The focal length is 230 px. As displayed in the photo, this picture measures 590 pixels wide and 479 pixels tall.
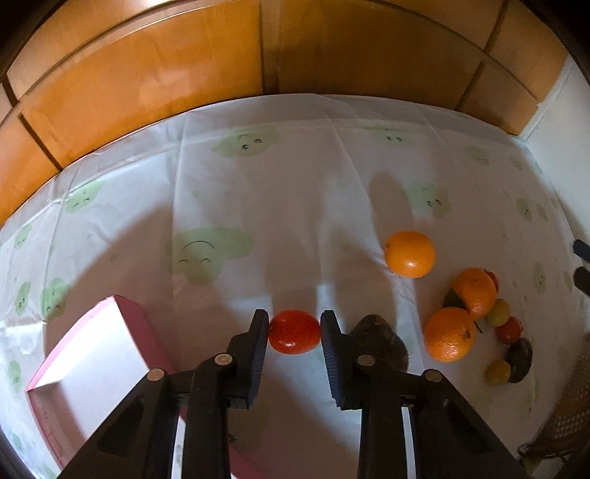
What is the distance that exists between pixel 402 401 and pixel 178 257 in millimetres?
157

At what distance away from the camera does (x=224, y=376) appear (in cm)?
6.6

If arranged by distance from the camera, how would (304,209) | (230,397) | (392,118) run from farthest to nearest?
(392,118)
(304,209)
(230,397)

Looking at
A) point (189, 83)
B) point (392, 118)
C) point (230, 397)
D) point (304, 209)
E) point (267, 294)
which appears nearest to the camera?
point (230, 397)

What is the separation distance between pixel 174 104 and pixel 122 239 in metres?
0.201

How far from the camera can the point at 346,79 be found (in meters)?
0.244

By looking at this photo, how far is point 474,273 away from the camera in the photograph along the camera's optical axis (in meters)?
0.130

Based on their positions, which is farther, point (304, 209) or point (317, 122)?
point (317, 122)

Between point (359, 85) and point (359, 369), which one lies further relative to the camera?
point (359, 85)

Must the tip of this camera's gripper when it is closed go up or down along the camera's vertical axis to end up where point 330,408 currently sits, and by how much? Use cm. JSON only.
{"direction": "down", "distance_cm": 5.9}

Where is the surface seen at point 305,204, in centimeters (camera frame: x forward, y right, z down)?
(17.2, 0.9, -4.0)

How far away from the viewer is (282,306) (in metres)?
0.140

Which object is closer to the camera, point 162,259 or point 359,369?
point 359,369

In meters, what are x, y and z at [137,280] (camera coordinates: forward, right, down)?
(0.139, -0.116, 0.018)

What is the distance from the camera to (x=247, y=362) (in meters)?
0.073

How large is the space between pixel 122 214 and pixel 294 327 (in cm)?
17.9

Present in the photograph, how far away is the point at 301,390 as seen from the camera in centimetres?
12.0

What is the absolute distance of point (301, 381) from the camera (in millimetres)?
123

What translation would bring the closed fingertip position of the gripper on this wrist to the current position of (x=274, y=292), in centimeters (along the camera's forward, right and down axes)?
(1.3, -1.2, -1.2)

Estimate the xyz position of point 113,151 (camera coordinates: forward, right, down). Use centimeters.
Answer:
(19.6, -22.9, -13.4)

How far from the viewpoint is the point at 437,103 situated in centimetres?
28.3

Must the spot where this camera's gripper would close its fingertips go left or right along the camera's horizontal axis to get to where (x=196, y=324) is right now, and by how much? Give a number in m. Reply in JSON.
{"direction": "left", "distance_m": 0.062}

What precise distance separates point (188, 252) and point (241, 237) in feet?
0.132

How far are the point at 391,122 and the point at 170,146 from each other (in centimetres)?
26.5

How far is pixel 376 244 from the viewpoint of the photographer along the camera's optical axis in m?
0.163

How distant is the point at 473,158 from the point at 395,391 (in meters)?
0.348

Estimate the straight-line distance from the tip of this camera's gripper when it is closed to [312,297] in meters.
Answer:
0.020
